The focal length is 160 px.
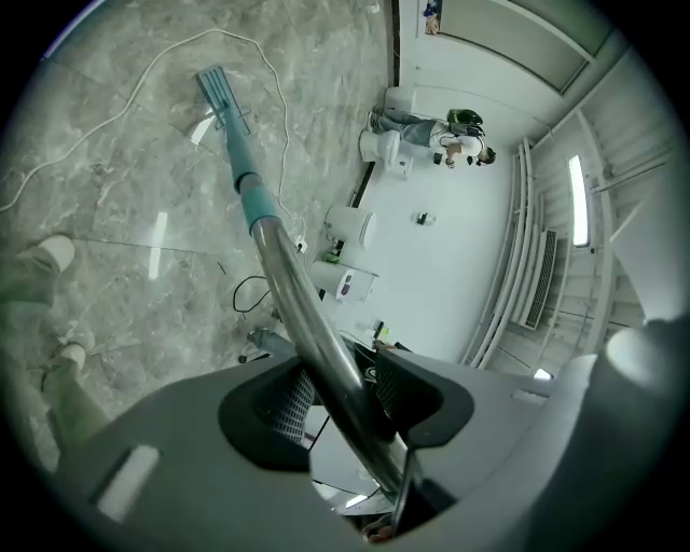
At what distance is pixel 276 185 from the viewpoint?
33.96 inches

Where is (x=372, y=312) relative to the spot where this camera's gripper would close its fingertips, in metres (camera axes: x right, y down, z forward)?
(0.422, 0.516, 2.311)

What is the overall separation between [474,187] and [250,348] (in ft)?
11.879

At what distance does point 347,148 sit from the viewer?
4.851 ft

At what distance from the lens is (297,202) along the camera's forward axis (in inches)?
44.19

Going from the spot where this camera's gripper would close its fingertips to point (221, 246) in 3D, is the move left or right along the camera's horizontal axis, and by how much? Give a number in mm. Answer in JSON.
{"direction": "left", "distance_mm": 603}

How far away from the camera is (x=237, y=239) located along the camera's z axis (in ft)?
2.494

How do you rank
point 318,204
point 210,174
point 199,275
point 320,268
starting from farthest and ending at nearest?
point 320,268, point 318,204, point 199,275, point 210,174

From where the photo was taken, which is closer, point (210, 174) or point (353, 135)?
point (210, 174)

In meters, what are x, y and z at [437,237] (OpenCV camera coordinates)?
(1.373, -0.549, 2.188)

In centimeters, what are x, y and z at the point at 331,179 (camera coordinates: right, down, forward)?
(-12.6, -94.5, 147.6)

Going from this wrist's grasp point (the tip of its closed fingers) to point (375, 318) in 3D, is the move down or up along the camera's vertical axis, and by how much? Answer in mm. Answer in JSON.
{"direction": "down", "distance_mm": 616}

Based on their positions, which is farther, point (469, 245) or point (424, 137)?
point (469, 245)

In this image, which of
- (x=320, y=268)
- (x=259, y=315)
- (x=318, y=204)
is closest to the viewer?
(x=259, y=315)

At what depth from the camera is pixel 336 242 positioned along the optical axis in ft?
7.613

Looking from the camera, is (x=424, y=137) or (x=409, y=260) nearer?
(x=424, y=137)

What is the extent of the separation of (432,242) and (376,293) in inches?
44.88

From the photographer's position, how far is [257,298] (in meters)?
1.097

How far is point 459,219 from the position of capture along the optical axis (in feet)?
6.870

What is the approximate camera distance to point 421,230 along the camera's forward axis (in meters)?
2.243

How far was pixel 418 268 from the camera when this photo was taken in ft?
7.425

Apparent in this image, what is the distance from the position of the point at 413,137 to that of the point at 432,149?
100.7 centimetres

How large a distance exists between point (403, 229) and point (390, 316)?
1327 mm

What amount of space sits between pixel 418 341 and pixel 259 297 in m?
2.269

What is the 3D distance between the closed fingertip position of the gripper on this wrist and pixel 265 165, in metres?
0.976

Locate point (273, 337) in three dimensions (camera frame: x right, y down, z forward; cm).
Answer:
(-56.5, 50.5, 119.3)

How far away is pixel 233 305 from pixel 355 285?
1.394 metres
